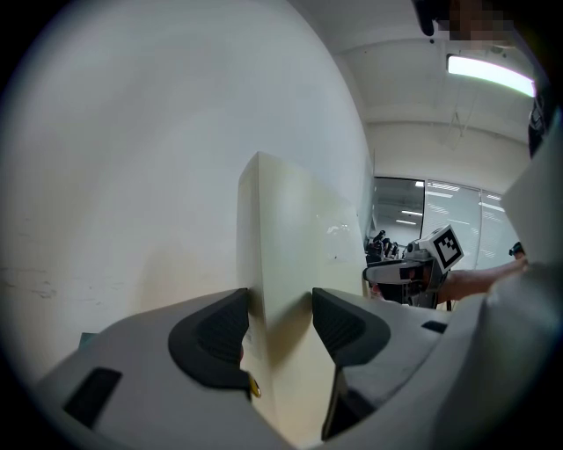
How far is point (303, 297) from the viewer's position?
103 millimetres

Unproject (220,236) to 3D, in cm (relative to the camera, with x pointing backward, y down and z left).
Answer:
(-31.0, 2.9, 15.2)

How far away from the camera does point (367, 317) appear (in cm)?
5.0

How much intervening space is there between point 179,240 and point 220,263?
0.120 meters

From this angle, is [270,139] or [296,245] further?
[270,139]

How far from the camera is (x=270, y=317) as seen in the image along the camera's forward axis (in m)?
0.085

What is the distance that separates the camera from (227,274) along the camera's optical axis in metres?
0.340

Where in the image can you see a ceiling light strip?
(488,75)

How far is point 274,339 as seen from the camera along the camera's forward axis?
0.263 feet

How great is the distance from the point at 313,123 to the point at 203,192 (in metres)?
0.559

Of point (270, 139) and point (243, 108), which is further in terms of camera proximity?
point (270, 139)

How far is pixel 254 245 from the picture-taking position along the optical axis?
0.100 metres

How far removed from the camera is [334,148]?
0.707 m

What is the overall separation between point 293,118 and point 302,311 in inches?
22.11

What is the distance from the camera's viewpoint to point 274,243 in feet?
0.338

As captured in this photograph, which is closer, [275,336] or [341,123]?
[275,336]

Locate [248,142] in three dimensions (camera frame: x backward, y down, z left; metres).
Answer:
(-0.314, -0.218, 0.088)

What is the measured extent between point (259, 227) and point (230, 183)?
0.254 meters
